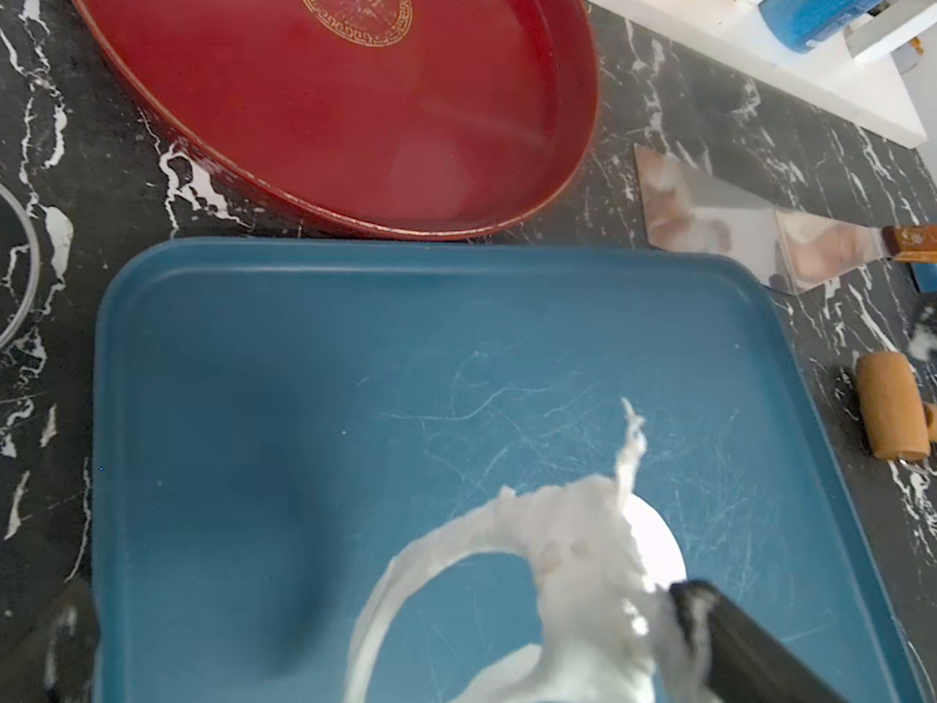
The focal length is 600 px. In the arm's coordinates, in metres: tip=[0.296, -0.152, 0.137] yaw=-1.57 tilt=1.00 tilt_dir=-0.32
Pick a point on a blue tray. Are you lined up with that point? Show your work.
Blue tray: at (332, 388)
Where the gripper would land if it went straight down: (214, 598)
Offset right in the picture ≈ 0.038 m
Offset up in the picture ≈ 0.070 m
Picture right, in the arm's axes = (cos(yaw), sin(yaw)) = (cos(-1.57), sin(-1.57)) = (0.001, -1.000)
Picture up, in the arm's axes = (-sin(yaw), cos(yaw)) = (1.000, 0.001)
Move = offset right × picture right + offset up × picture up = 0.038 × (0.001, -1.000) + 0.070 × (1.000, 0.001) = (0.070, -0.038) m
Target = tip + move = (0.296, -0.152) + (0.070, -0.038) = (0.366, -0.190) m
Length of the move = √(0.070² + (-0.038)²) = 0.080 m
Lined up (within 0.02 m)? 0.080 ≥ 0.02, so no
